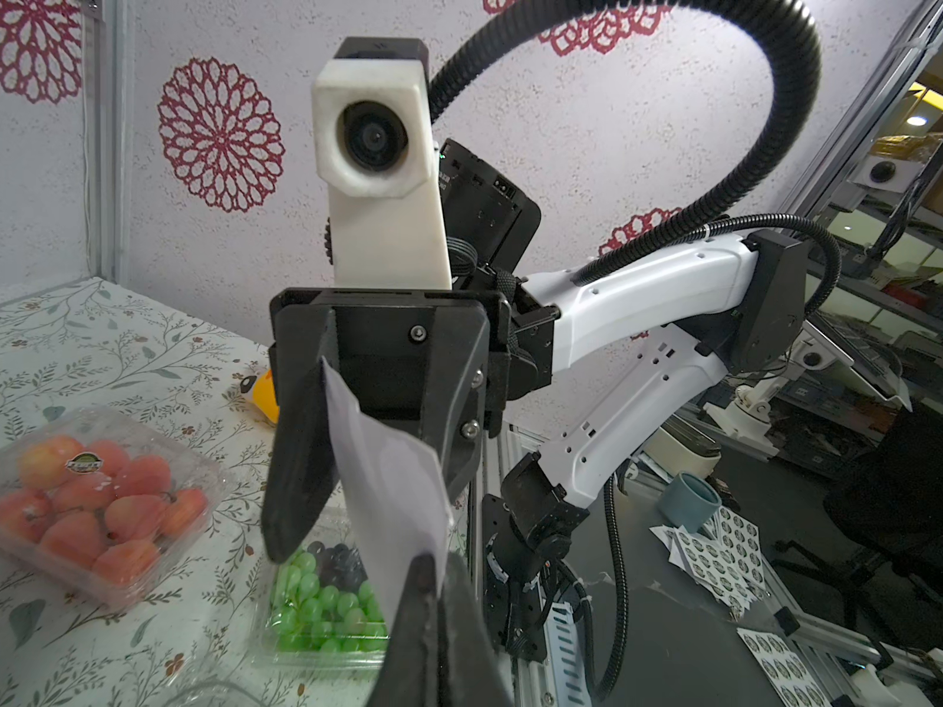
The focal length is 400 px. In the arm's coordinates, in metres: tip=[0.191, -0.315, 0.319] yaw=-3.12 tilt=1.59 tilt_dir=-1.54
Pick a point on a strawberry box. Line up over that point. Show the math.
Strawberry box: at (86, 508)
Spot straight below the gripper: below the picture
Offset right in the picture ≈ -0.221 m
Offset up in the picture ≈ 0.171 m
Picture right, in the arm's axes = (cos(yaw), sin(yaw)) = (cos(-3.12), sin(-3.12)) = (-1.000, -0.022)
Picture up, in the arm's axes = (-sin(yaw), cos(yaw)) = (0.022, -1.000)
Move = offset right · picture right + offset up · picture up = -0.221 · (-1.000, -0.022) + 0.171 · (0.022, -1.000) = (0.225, -0.166) m
New position = tip + move = (0.191, -0.315) + (0.225, -0.166) = (0.416, -0.481) m
Length of the move = √(0.225² + (-0.166)²) = 0.280 m
Lined up to begin with (within 0.02 m)? 0.280 ≥ 0.02, so no
